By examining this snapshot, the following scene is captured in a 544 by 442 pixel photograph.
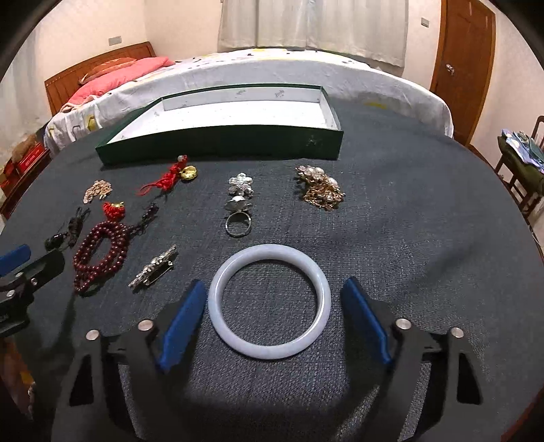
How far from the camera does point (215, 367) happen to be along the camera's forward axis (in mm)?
89

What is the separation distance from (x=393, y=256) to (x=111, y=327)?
0.201 metres

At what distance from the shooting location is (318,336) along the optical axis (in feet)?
0.314

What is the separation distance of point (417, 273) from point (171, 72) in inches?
34.81

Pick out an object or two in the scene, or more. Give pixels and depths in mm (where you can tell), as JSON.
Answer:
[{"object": "silver ring", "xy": [238, 223]}, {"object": "dark woven tablecloth", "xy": [407, 238], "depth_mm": 137}]

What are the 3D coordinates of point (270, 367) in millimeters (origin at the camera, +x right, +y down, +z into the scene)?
(-2, 71, 89)

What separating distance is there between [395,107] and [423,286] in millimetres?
547

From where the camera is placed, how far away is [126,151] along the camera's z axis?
203 millimetres

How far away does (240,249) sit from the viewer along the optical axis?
0.136m

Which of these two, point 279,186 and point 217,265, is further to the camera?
point 279,186

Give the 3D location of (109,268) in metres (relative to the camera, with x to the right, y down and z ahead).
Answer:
(-0.126, 0.031, 0.119)

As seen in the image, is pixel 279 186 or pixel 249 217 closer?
pixel 249 217

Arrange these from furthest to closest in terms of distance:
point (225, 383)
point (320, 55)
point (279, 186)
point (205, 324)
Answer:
point (320, 55), point (279, 186), point (205, 324), point (225, 383)

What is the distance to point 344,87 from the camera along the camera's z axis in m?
0.436

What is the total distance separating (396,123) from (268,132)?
0.840ft

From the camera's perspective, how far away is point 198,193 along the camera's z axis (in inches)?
6.77

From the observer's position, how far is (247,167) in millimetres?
193

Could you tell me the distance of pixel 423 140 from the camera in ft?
0.831
